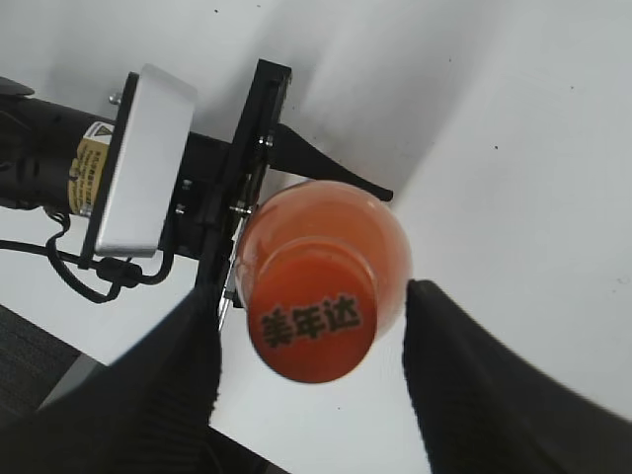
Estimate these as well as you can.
The orange cap at 312,313 less wide than 1 cm? Write 1 for yes and 0 for no.
0

What depth does the camera see the label at 86,168 at in centimetres? No need to be exact. Tell me briefly.
Somewhere near 24 cm.

